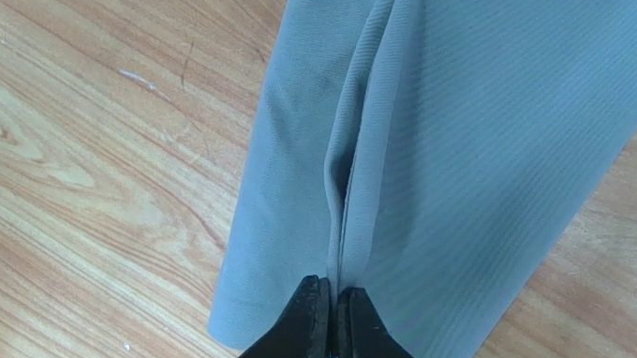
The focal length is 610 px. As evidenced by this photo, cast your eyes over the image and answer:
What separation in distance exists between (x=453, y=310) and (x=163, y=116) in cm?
10.1

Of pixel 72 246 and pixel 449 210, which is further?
pixel 72 246

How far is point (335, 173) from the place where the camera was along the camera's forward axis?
0.534 feet

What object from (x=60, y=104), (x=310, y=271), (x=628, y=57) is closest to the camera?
(x=628, y=57)

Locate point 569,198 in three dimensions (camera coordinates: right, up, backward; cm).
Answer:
(6.3, -0.5, -14.9)

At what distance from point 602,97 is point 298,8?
80mm

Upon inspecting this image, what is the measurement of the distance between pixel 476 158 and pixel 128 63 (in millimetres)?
105

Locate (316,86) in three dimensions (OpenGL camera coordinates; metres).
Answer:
(0.000, 0.024, -0.164)

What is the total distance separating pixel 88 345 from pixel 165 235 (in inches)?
1.97

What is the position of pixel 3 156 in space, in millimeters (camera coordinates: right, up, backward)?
(-102, 7, -201)

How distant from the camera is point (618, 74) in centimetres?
14.2

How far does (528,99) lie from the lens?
5.84 inches

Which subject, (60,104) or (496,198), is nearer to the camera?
(496,198)

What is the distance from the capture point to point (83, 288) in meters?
0.198

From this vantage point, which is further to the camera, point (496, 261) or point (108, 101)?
point (108, 101)

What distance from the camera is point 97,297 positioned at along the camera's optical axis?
0.644ft

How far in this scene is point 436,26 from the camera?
6.02 inches

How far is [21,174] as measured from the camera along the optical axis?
20.0 centimetres

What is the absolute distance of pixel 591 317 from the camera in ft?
0.499

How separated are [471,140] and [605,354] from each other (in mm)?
67

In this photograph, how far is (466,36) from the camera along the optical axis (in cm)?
15.1

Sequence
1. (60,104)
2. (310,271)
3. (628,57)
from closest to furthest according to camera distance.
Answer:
(628,57) < (310,271) < (60,104)

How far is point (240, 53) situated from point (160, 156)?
39 millimetres
